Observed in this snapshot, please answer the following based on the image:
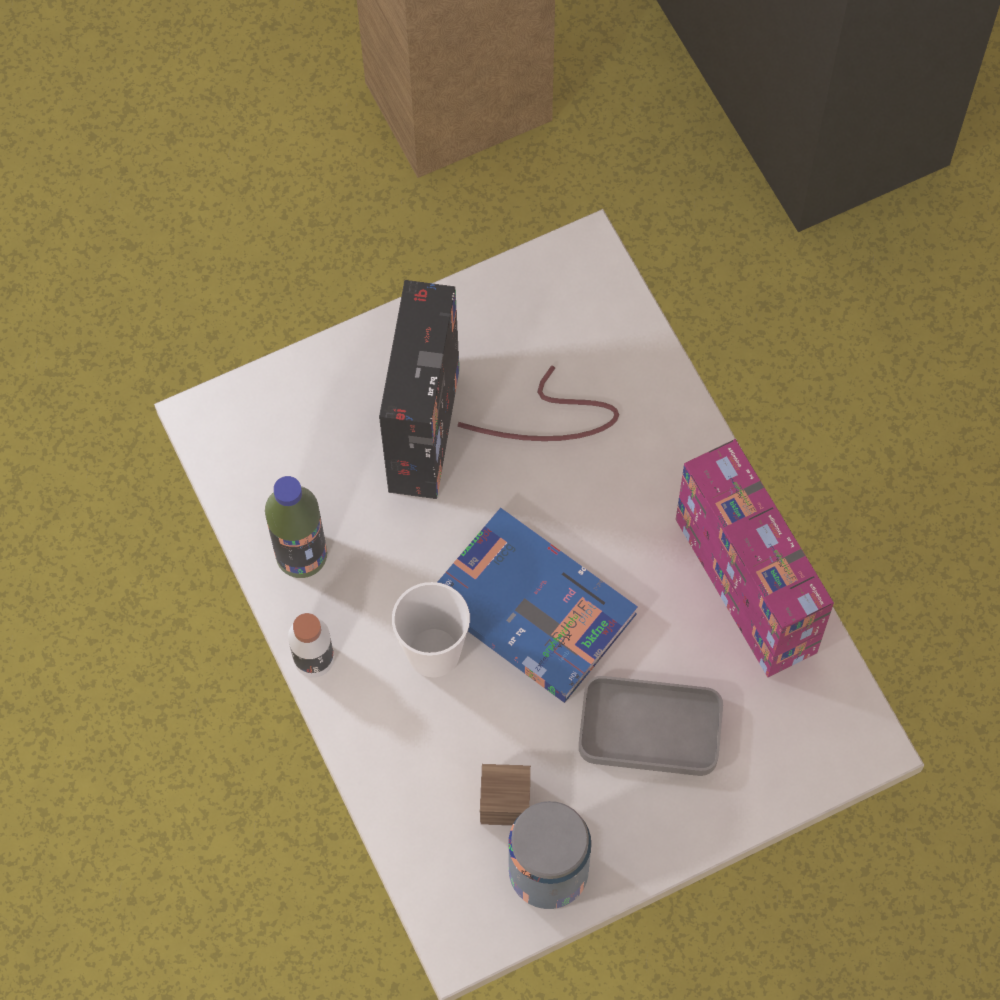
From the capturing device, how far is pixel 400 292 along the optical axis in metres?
4.003

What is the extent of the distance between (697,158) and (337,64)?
0.626m

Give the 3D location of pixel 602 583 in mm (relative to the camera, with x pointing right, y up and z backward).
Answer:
(115, -94, -2795)

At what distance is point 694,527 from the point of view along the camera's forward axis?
278.3 cm

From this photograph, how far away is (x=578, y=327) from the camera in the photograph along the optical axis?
2.947 meters

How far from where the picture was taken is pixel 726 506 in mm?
2680

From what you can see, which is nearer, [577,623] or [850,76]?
[577,623]

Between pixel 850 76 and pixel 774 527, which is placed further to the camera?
pixel 850 76

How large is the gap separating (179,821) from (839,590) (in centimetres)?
105.5

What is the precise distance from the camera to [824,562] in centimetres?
381.6

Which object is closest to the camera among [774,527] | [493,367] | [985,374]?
[774,527]

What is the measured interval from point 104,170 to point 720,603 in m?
1.702

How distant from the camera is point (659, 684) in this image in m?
2.753

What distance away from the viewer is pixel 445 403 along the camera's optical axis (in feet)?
9.197

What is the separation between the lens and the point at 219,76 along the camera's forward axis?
13.659 feet

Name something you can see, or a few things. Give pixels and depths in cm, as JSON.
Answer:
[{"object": "tray", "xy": [651, 725], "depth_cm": 275.1}, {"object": "book", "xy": [537, 604], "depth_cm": 278.5}]

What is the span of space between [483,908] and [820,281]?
5.373ft

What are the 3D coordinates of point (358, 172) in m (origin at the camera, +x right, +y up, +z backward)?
(-0.233, 0.539, -4.090)
